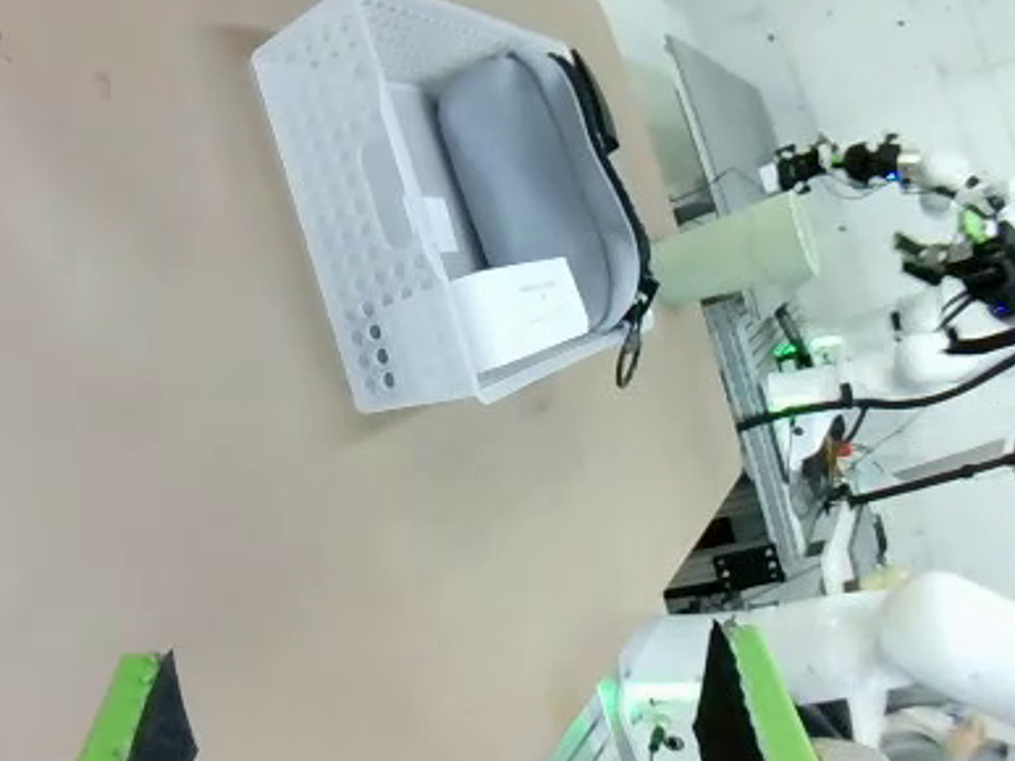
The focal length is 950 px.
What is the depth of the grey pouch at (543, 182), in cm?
59.8
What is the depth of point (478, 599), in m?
0.518
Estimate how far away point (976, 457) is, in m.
1.913
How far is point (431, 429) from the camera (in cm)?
52.1
